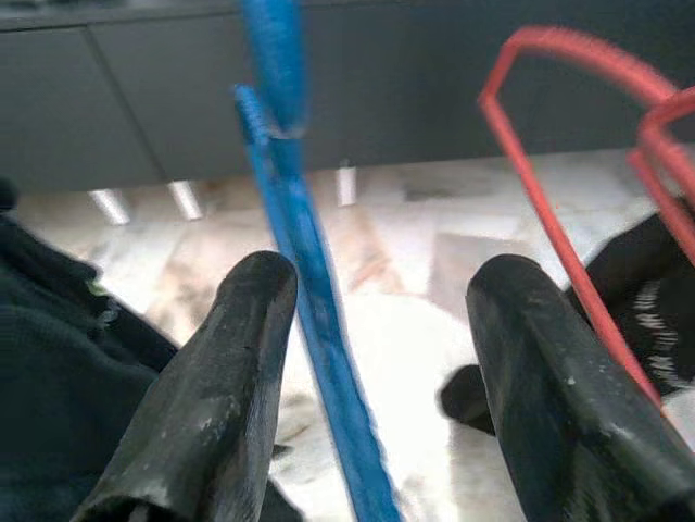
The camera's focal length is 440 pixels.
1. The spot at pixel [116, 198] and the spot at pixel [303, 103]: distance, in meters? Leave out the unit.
1.061
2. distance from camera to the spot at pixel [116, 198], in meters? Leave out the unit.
1.015
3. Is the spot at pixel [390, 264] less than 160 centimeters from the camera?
yes
